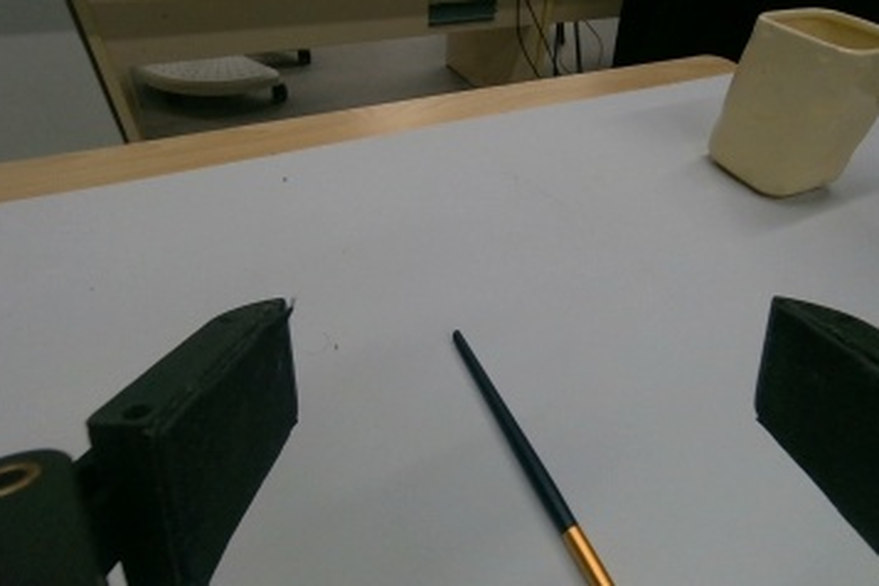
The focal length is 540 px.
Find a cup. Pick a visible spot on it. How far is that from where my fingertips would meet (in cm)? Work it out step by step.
Where the fingertips would meet: at (516, 326), depth ≈ 11.4 cm
Cup: at (823, 62), depth ≈ 33.0 cm
Forward = object depth - fingertip depth = 33.0 - 11.4 = 21.6 cm
Right of the fingertips ≈ 21.0 cm
Down from the fingertips ≈ -15.0 cm
Total distance = sqrt(forward^2 + right^2 + down^2) = sqrt(21.6^2 + 21.0^2 + (-15.0)^2) = 33.7 cm
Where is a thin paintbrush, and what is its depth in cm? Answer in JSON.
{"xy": [577, 542], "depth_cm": 19.8}
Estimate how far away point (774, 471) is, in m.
0.230
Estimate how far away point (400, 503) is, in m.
0.209
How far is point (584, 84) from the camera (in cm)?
57.3
